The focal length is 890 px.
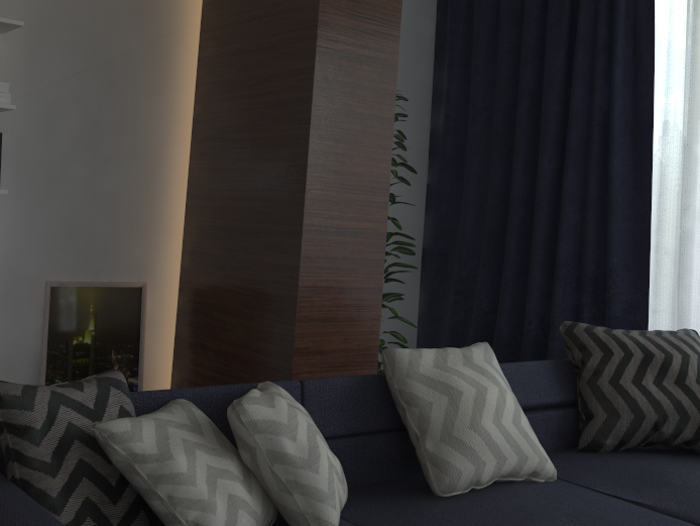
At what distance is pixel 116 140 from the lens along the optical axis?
4.40m

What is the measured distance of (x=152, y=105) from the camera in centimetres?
450

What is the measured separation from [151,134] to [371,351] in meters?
1.60

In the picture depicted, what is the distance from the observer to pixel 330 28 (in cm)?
370

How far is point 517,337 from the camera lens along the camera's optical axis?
195 inches

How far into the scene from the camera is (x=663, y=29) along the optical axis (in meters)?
4.29

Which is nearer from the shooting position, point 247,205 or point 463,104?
point 247,205

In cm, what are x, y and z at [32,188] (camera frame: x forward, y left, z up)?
(418, 146, 35)

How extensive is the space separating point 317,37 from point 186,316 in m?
1.58

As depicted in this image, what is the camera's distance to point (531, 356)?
15.7 feet

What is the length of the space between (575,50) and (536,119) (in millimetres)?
464

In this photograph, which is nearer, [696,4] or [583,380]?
[583,380]

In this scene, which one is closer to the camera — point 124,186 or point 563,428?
point 563,428

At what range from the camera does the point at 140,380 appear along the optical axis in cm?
453

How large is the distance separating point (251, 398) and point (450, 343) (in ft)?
10.6

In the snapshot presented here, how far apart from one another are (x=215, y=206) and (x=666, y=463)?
2320 mm

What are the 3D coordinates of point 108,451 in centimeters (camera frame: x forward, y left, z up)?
(196, 51, -39)

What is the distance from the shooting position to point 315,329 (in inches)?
149

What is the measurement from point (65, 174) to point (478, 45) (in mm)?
2430

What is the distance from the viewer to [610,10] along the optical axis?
14.7ft

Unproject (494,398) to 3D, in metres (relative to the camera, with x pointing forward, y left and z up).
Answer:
(2.73, -0.44, -0.41)

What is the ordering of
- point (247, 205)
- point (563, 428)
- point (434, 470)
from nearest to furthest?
point (434, 470) < point (563, 428) < point (247, 205)

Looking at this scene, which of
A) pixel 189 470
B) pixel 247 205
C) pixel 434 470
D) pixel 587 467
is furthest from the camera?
pixel 247 205
